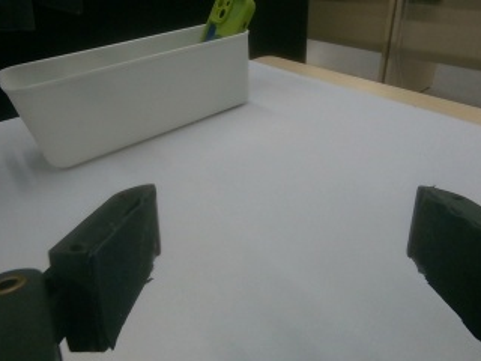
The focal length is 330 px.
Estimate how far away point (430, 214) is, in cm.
8.6
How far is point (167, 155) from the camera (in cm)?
36.4
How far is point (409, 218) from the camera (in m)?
0.259
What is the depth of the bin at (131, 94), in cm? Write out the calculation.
Real size ≈ 26.0 cm
Opposite edges: (25, 121), (249, 51)
Size in pixels = √((249 - 25)² + (121 - 51)²) = 235 px
Distance = focal length · real size / size in pixels = 330 · 26.0 / 235 = 36.5 cm
